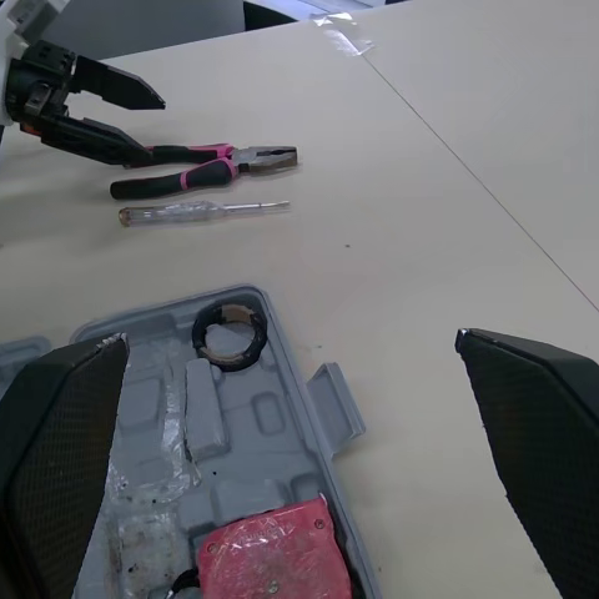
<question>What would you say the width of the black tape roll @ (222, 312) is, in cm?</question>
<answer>4.4 centimetres</answer>
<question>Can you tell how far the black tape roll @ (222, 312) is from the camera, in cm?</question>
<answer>30.7 centimetres</answer>
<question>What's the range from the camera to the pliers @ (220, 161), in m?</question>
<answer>0.419 metres</answer>
